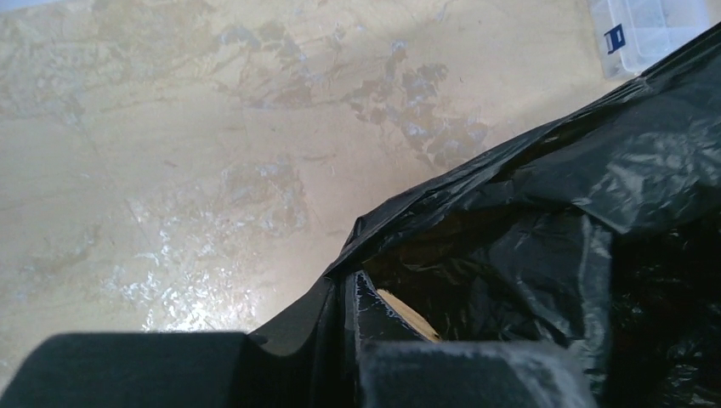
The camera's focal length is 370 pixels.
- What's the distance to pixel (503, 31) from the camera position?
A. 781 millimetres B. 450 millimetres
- B
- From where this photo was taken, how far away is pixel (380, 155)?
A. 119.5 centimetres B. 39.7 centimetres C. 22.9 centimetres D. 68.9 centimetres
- B
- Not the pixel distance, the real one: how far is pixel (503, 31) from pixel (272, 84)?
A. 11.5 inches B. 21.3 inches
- A
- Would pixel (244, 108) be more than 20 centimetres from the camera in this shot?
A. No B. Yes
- B
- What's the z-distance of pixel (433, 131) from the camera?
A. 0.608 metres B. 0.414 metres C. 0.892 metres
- B
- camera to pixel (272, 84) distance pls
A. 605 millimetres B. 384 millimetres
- B
